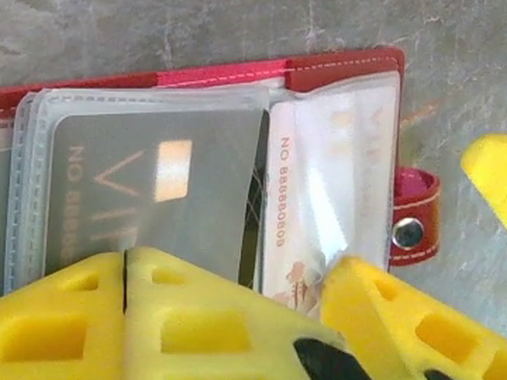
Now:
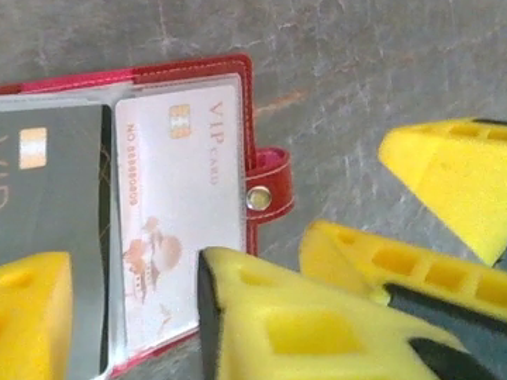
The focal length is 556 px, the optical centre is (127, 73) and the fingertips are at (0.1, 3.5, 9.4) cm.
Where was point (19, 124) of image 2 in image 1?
[157, 134]
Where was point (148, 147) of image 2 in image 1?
[305, 167]
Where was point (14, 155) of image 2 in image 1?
[149, 181]
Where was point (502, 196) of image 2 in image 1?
out of view
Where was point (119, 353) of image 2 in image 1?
out of view
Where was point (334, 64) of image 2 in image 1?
[466, 70]
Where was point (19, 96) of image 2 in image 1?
[155, 92]
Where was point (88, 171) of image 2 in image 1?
[235, 205]
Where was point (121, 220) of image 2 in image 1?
[265, 269]
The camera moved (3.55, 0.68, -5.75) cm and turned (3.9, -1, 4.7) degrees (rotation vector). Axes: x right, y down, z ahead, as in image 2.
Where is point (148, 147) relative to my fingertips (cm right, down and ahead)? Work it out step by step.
Same point in image 1: (305, 167)
Lens distortion: small
Without the rotation = (305, 167) rotated by (-3.9, 1, -4.7) degrees = (327, 191)
Parallax in x = 327 - 148 = 179 px
Pixels from centre = 327 - 127 = 200 px
Depth = (focal length * move right - pixels from centre * move ahead) / parallax = (556 * 3.55 - 200 * (-5.75)) / 179 = (1973.8 - (-1150)) / 179 = 3123.8 / 179 = 17.5 cm
Right of the camera = (x - centre x) * depth / focal length = (148 - 127) * 17.5 / 556 = 0.7 cm
Down from the camera = (y - centre y) * depth / focal length = (147 - 73) * 17.5 / 556 = 2.3 cm
From the fingertips = (right, down, depth) - fingertips = (0.7, 2.3, 17.5) - (0.1, 3.5, 9.4) = (0.6, -1.2, 8.1) cm
Would the fingertips close on that exact spot? no
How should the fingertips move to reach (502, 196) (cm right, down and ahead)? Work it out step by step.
Same point in image 1: out of view, so can't triangulate
Depth by eye ≈ 20.9 cm
Right of the camera ≈ 14.3 cm
Down from the camera ≈ 4.7 cm
From the fingertips = (right, down, depth) - fingertips = (14.3, 4.7, 20.9) - (0.1, 3.5, 9.4) = (14.2, 1.2, 11.5) cm
Would the fingertips close on that exact spot? no
